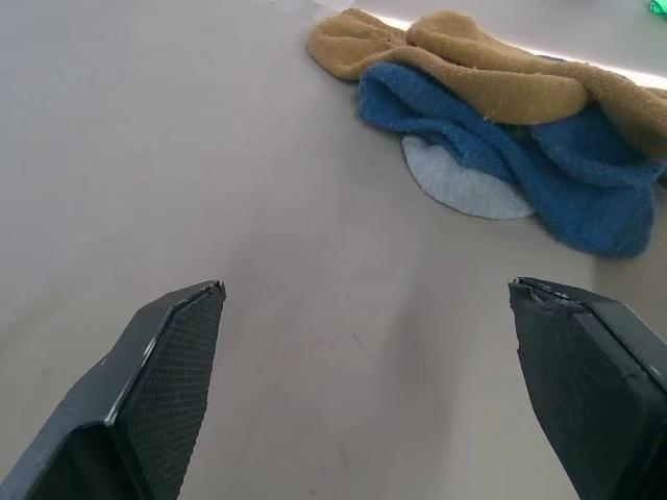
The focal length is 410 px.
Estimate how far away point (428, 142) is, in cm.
23.3
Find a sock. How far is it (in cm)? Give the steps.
Pixel: (466, 190)
Opposite edges: (406, 155), (519, 217)
Apparent size = √((519 - 406)² + (217 - 155)²) = 129 px
Actual size ≈ 6.7 cm
Depth = focal length · actual size / apparent size = 410 · 6.7 / 129 = 21.3 cm
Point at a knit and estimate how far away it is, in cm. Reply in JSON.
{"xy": [600, 219], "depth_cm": 19.8}
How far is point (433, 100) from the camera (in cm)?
21.5
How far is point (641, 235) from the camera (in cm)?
20.4
